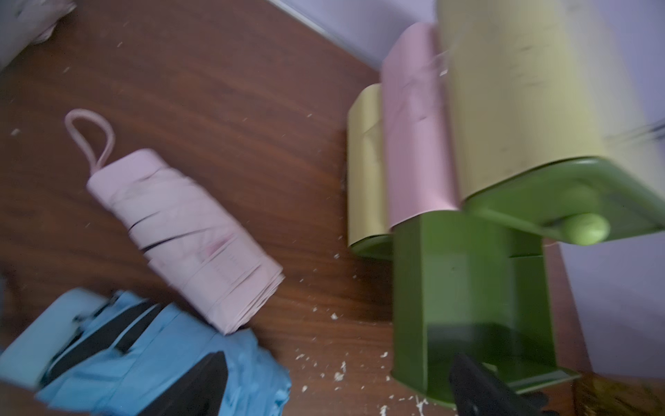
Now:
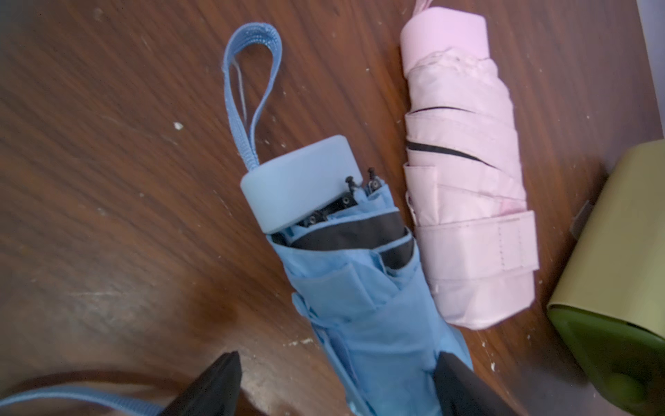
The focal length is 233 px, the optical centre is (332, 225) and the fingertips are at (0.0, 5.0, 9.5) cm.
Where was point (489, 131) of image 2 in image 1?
[177, 214]
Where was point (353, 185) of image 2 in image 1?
[81, 319]
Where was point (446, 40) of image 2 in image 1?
[114, 185]
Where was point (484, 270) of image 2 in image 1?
[218, 293]
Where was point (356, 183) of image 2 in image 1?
[85, 315]
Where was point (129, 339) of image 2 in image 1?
out of view
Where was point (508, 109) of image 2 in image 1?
[191, 190]
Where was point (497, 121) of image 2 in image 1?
[181, 204]
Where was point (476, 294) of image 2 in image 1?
[221, 309]
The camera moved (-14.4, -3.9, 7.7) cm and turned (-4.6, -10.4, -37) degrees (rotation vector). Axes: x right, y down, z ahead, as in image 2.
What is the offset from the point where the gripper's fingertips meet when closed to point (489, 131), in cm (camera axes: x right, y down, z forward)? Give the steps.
Match in image 1: (177, 214)
Lens distortion: small
Corrected for the turn = (177, 214) rotated by (4.6, 10.4, 37) degrees = (267, 125)
Disparity in x = 267 - 489 = -222 px
Pixels from centre = 267 - 332 = -65 px
Depth = (focal length × move right - pixels from centre × move ahead) / disparity = (233 × (-14.4) - (-65) × 7.7) / (-222) = (-3355.2 - (-500.5)) / (-222) = -2854.7 / (-222) = 12.9 cm
Right of the camera ≈ 8.7 cm
Down from the camera ≈ -4.9 cm
Offset = (right, down, depth) - fingertips = (8.7, -4.9, 12.9) - (0.0, 5.0, 9.5) = (8.7, -9.9, 3.4) cm
Would closing now pinch that exact spot? no
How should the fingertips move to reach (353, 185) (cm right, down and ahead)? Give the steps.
Match in image 1: (81, 319)
Lens distortion: small
Corrected for the turn = (81, 319) rotated by (4.6, 10.4, 37) degrees = (158, 157)
Disparity in x = 158 - 353 = -195 px
Pixels from centre = 158 - 332 = -174 px
Depth = (focal length × move right - pixels from centre × move ahead) / disparity = (233 × (-14.4) - (-174) × 7.7) / (-195) = (-3355.2 - (-1339.8)) / (-195) = -2015.4 / (-195) = 10.3 cm
Right of the camera = (x - centre x) × depth / focal length = (353 - 332) × 10.3 / 233 = 0.9 cm
Down from the camera = (y - centre y) × depth / focal length = (185 - 225) × 10.3 / 233 = -1.8 cm
Offset = (right, down, depth) - fingertips = (0.9, -1.8, 10.3) - (0.0, 5.0, 9.5) = (0.9, -6.8, 0.8) cm
Would closing now pinch that exact spot? no
